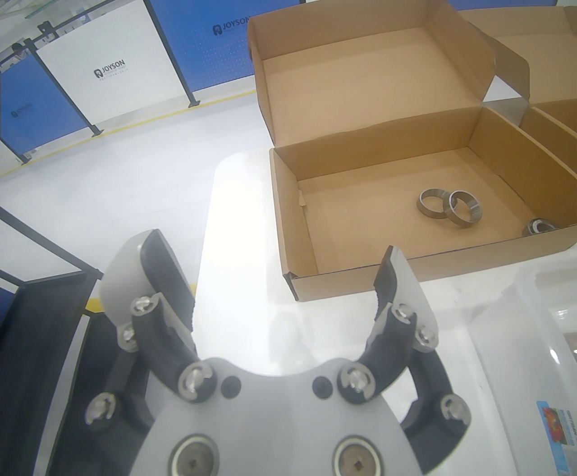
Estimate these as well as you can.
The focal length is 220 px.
Q1. Length of the straight line joining point (x=461, y=229) and point (x=238, y=186) in m? Answer in JSON.
A1. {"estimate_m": 0.34}

Q2. How much distance separates the camera from point (x=232, y=86) in m? Answer in JSON.
A2. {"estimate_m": 2.50}

Q3. how much deeper in the frame is point (x=79, y=226) than point (x=238, y=186)
Report lengths in m. Answer in JSON.
A3. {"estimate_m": 1.24}

Q4. Is the distance from the camera to point (x=461, y=229) smaller than the distance from the camera to point (x=480, y=171)? Answer in JSON.
A4. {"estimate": true}

Q5. Okay, how far behind point (x=81, y=213) does point (x=201, y=89) sit in m? Answer in JSON.
A5. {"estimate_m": 0.79}

Q6. How far apart, point to point, are point (x=480, y=171) and point (x=81, y=213) in m? Answer in JSON.
A6. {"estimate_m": 2.44}

